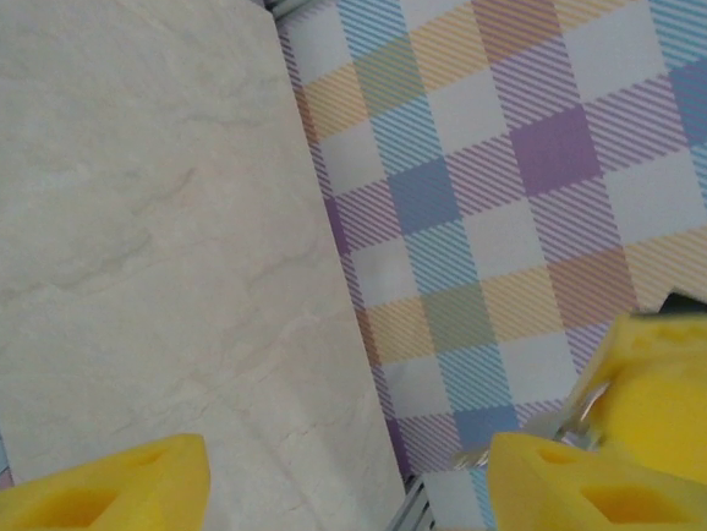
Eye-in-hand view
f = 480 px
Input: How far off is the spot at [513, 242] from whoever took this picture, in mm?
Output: 632 millimetres
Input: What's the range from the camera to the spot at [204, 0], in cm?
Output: 54.6 centimetres
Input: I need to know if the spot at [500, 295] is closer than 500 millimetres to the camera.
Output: Nope
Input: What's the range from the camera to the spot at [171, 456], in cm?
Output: 7.7 centimetres
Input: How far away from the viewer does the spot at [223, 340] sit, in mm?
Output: 434 millimetres
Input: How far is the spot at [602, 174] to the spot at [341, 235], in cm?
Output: 35.8 centimetres
